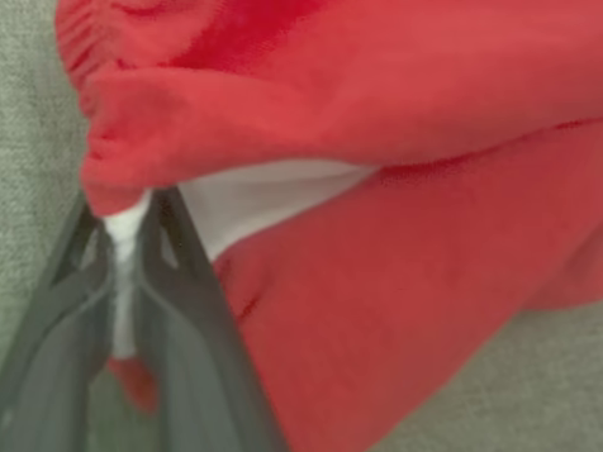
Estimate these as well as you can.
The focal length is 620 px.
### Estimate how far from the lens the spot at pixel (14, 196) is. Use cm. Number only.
10.2

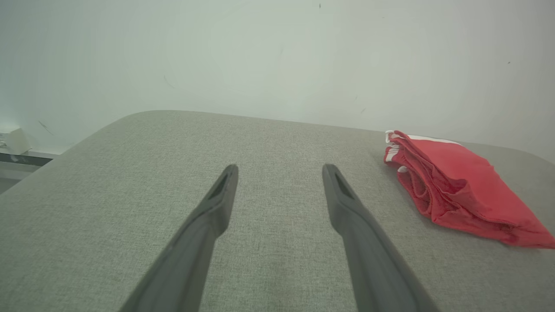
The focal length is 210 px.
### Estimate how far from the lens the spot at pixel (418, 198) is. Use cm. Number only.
26.5

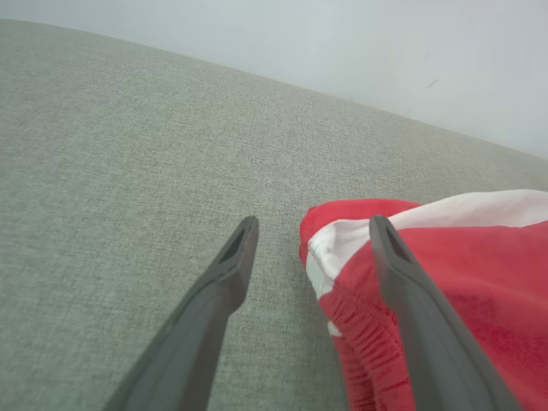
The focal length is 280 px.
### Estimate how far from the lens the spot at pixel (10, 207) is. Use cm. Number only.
14.4

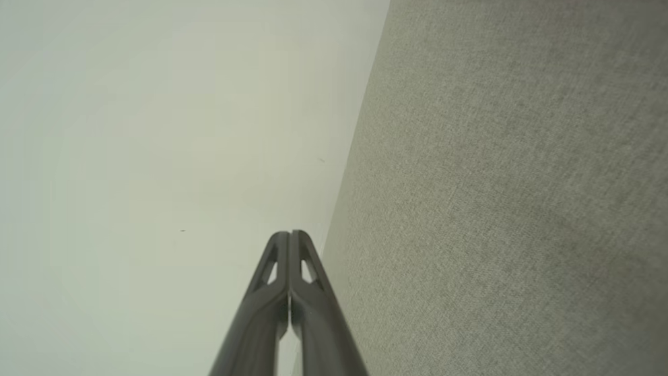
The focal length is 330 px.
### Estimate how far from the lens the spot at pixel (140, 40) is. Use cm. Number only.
50.5

